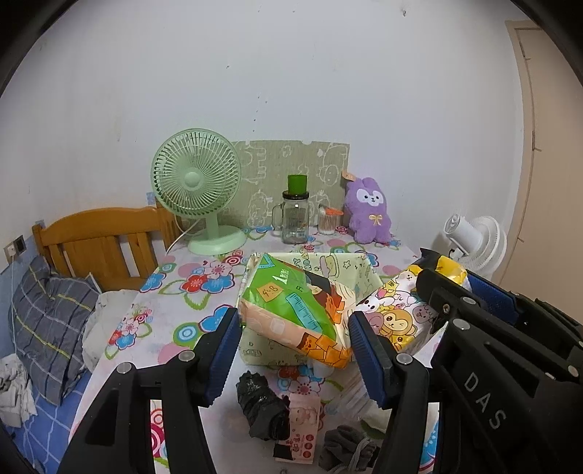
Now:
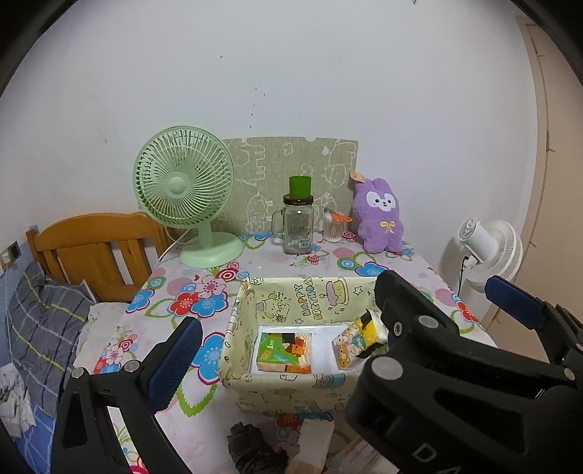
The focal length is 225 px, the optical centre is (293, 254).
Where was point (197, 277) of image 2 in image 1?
[205, 262]
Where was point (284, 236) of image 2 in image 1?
[283, 228]
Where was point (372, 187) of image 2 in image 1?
[361, 185]
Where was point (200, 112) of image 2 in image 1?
[208, 116]
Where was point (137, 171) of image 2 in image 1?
[155, 167]
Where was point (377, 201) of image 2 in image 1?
[366, 197]
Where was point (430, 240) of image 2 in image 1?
[418, 235]
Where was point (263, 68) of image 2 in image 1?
[265, 78]
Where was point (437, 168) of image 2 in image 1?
[422, 168]
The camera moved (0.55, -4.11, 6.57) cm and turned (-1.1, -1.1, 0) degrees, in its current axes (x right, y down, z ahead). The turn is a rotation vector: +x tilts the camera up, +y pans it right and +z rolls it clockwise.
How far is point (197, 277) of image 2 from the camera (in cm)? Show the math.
Same point in image 1: (205, 262)
Lens distortion: too large to triangulate
Depth ~ 46.4 cm
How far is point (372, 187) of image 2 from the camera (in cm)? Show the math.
Same point in image 1: (361, 185)
Lens distortion: small
Without the rotation = (361, 185) rotated by (1.1, 1.1, 0) degrees = (366, 180)
Parallax in y = 180 - 187 = -7 px, too small to triangulate
Depth ~ 58.3 cm
